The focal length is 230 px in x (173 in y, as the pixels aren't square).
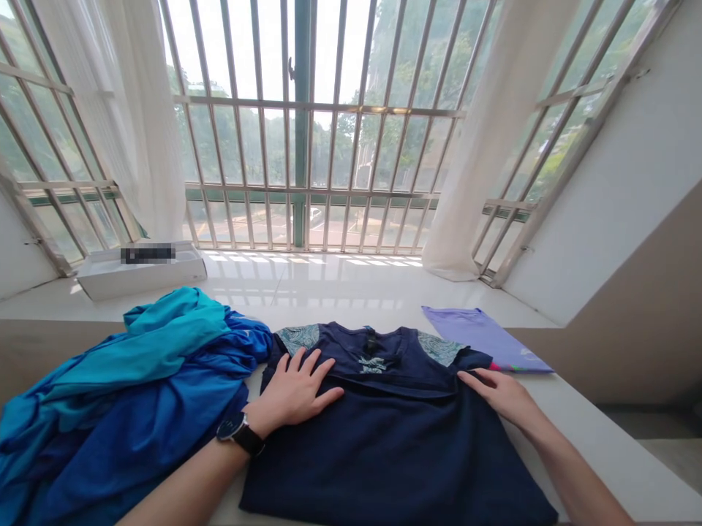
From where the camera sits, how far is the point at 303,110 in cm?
89.1

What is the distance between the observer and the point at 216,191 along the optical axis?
3.350 feet

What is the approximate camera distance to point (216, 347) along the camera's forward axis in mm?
381

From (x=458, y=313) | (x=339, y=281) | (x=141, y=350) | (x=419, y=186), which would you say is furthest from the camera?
(x=339, y=281)

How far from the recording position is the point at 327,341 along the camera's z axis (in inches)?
20.05

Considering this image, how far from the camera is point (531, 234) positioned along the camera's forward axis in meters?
0.885

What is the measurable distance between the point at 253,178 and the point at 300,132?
333 millimetres

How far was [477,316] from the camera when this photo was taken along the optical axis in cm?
64.5

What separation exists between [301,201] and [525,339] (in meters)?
1.773

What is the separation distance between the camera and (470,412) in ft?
1.243

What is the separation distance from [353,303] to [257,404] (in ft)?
4.030

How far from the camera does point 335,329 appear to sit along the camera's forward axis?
54.9 centimetres

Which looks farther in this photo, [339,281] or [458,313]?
[339,281]

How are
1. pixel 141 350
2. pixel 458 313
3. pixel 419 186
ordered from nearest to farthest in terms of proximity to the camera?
pixel 141 350 → pixel 458 313 → pixel 419 186

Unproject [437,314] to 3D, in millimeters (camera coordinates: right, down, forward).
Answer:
(230, 183, 644)

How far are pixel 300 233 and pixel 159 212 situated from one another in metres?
0.668

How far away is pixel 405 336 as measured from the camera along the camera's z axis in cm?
55.3

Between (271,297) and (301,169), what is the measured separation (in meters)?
1.062

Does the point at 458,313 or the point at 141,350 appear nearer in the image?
the point at 141,350

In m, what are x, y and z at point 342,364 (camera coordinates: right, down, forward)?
(-0.018, 0.263, 0.448)

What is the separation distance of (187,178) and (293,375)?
1.115m

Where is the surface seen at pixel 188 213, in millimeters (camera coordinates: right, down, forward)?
(-832, -336, 1069)

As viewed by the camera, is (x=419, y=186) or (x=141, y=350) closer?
(x=141, y=350)
